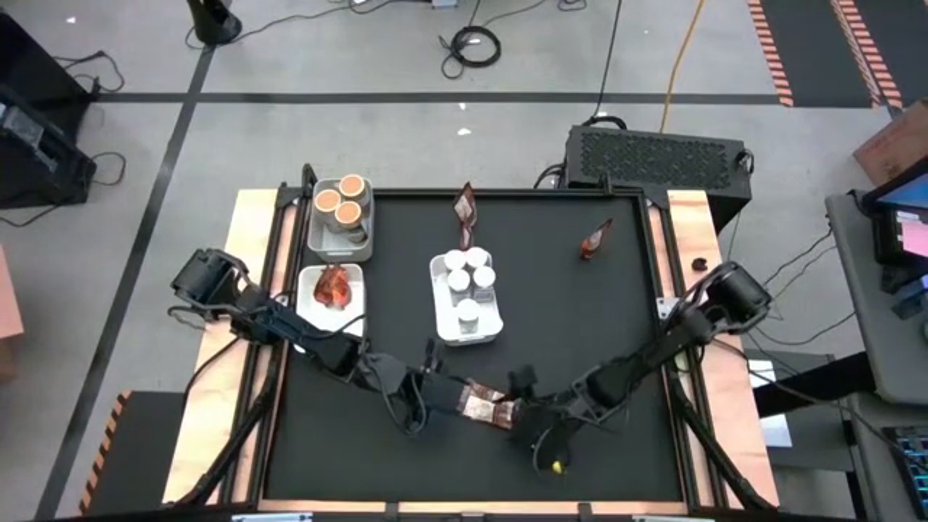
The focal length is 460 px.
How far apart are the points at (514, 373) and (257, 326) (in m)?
0.50
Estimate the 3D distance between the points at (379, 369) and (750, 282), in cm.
56.8
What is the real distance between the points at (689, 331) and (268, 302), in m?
0.62
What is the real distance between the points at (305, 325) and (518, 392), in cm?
40.8
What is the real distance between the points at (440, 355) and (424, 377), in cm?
6.8
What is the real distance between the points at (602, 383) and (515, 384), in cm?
17.1
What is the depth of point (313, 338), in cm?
75.4
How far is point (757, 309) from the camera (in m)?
0.65
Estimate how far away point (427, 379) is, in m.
0.77
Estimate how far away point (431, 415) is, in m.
0.83
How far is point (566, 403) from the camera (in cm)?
75.8
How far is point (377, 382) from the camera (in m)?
0.73
